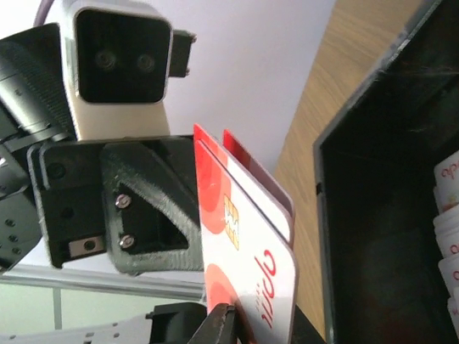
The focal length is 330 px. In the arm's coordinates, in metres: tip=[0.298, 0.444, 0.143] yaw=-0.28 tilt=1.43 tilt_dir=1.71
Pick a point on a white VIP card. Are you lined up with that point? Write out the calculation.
White VIP card: pixel (270, 207)
Spot straight below the gripper: right of the image
Gap right in the image ≈ 0.043 m, ignoring height (the point only appears left of the landing spot because of the viewpoint)
Gap up in the image ≈ 0.006 m
Image right, in the arm's axes = (cos(yaw), sin(yaw)) = (cos(-0.28), sin(-0.28)) = (0.961, -0.276)
Image up, in the arm's axes = (-sin(yaw), cos(yaw)) = (0.276, 0.961)
Move = gap right * image right + gap up * image up = 0.043 * (0.961, -0.276) + 0.006 * (0.276, 0.961) = (0.043, -0.006) m
Goal = tip + move = (0.298, 0.444) + (0.043, -0.006) = (0.341, 0.438) m
Distance to move = sqrt(0.043^2 + (-0.006)^2) = 0.043 m
Lined up (within 0.02 m)? 0.043 >= 0.02, so no
